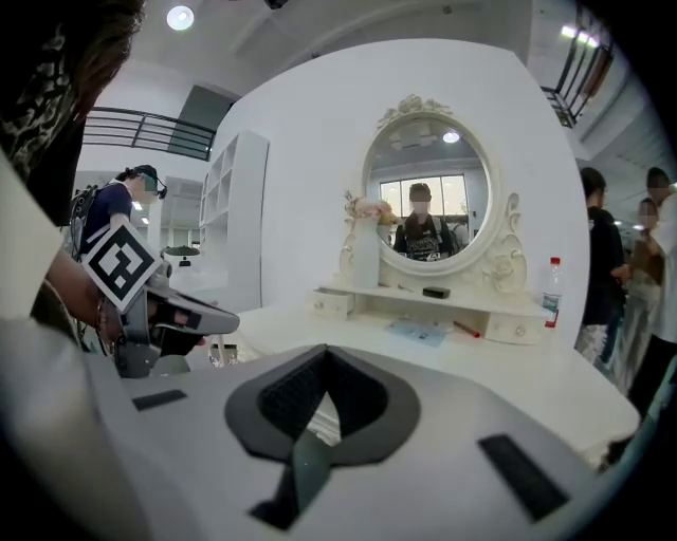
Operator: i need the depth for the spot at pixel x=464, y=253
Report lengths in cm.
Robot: approximately 40.4 cm
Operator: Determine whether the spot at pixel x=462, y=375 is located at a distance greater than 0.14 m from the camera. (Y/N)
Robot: Y
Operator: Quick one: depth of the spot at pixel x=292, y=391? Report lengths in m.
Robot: approximately 0.068 m
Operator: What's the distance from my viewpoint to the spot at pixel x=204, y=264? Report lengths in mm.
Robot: approximately 1215 mm
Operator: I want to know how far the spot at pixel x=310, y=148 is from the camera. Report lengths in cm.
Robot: approximately 75.2 cm
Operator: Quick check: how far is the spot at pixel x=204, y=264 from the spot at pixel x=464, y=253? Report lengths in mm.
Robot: approximately 1769 mm
